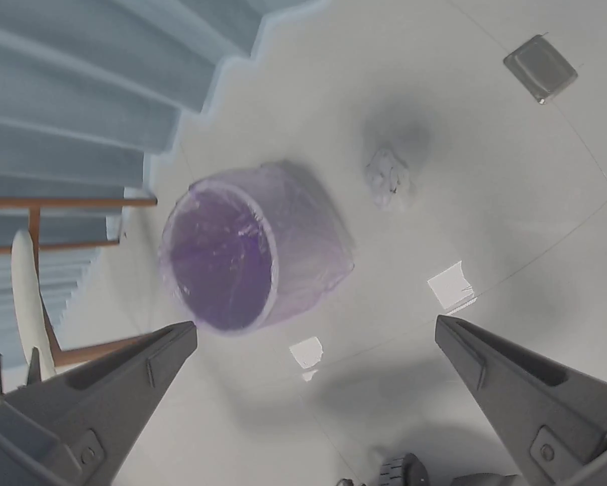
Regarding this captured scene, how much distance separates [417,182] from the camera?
17.54 inches

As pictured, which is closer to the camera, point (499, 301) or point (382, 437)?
point (499, 301)

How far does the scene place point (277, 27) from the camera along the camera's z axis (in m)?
0.543

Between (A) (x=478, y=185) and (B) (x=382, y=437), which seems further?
(B) (x=382, y=437)

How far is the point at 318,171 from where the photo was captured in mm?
535

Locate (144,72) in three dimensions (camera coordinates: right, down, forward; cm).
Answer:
(-37.4, -37.1, 46.0)

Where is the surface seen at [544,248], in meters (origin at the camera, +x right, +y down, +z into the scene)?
(0.422, 0.028, 0.350)

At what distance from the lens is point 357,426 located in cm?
55.6

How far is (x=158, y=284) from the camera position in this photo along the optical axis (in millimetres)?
846

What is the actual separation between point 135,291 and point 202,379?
1.406 ft

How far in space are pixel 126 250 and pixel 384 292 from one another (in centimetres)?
96.8

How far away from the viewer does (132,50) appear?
0.413m

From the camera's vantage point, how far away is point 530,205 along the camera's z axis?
0.355 metres

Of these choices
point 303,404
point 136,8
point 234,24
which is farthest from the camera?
point 303,404

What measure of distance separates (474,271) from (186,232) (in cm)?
50.6

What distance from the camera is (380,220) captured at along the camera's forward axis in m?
0.487

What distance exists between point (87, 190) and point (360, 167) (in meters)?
0.794

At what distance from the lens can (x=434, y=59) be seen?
1.286 ft

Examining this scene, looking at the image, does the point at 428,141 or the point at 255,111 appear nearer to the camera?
the point at 428,141

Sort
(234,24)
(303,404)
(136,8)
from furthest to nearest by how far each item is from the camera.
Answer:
(303,404) > (234,24) > (136,8)

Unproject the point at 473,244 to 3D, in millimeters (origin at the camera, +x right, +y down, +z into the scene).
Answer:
(302, 11, 411)

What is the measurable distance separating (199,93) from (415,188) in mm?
607
